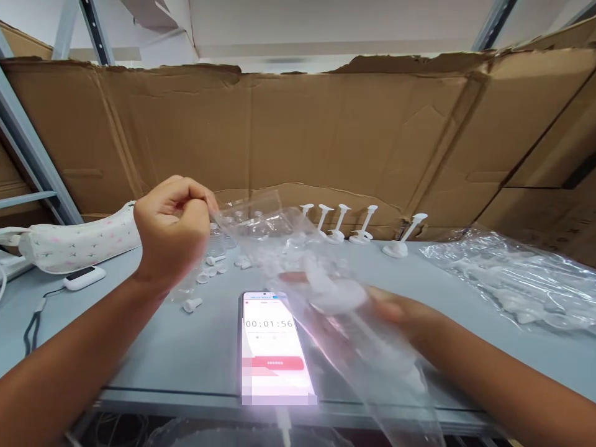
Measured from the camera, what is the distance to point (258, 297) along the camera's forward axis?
0.307 meters

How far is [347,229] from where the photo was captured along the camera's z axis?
1.937 ft

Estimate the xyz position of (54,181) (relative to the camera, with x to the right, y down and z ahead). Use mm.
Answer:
(-553, -131, 316)

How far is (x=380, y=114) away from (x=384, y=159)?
11.7 centimetres

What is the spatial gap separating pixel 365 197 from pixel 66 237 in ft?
2.136

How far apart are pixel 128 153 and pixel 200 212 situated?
438 mm

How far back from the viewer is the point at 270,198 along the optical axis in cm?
51.8

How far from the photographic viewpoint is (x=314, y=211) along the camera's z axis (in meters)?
0.540

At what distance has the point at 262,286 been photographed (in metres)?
0.343

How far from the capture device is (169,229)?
0.380 feet

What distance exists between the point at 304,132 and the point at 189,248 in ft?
1.439

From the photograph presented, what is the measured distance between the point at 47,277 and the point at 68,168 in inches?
13.08

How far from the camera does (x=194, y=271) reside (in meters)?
0.336

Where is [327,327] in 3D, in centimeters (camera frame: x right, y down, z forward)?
(2.3, 11.7, 18.1)

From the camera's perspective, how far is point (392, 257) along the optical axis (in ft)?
1.779

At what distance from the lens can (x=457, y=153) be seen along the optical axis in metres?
0.526

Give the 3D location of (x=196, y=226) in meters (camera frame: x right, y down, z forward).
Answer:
(-0.070, 0.003, 0.124)

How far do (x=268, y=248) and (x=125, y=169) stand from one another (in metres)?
0.425

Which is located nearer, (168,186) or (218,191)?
(168,186)
